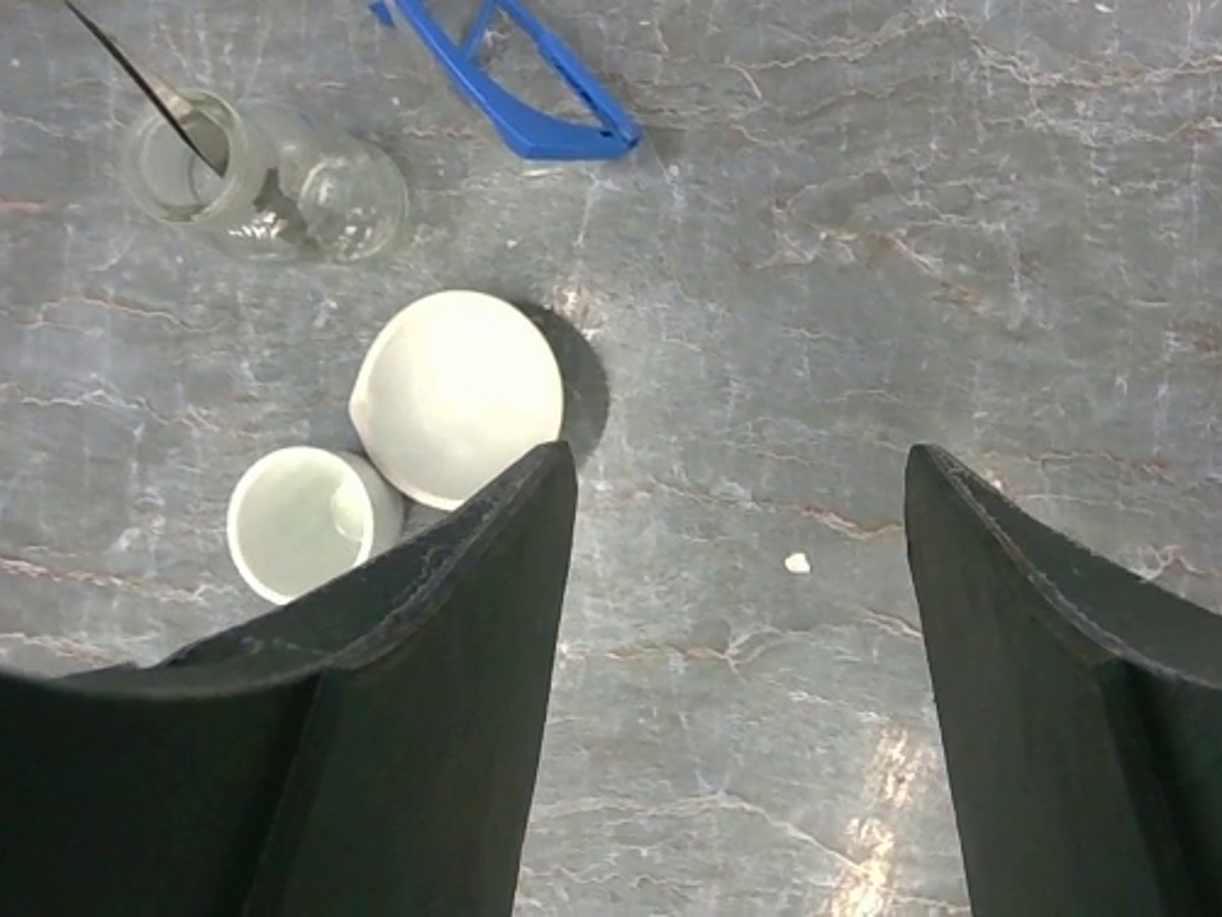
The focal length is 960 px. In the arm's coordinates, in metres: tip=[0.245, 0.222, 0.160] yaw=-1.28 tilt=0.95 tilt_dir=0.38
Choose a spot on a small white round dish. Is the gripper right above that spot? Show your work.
Small white round dish: at (459, 393)
Where the gripper would land: (804, 438)
Error right in the picture ~ -0.105 m
Error up in the picture ~ 0.014 m
Picture right, in the arm's axes = (cos(yaw), sin(yaw)) = (cos(-1.28), sin(-1.28)) = (0.287, -0.958)
Picture up, in the arm's axes = (-sin(yaw), cos(yaw)) = (0.958, 0.287)
Move = error right * picture right + error up * picture up = -0.105 * (0.287, -0.958) + 0.014 * (0.958, 0.287) = (-0.017, 0.105) m
New position = tip + move = (0.245, 0.222) + (-0.017, 0.105) = (0.228, 0.327) m
Distance to move = sqrt((-0.017)**2 + 0.105**2) = 0.106 m
Lined up (within 0.02 m)? 0.106 >= 0.02, so no
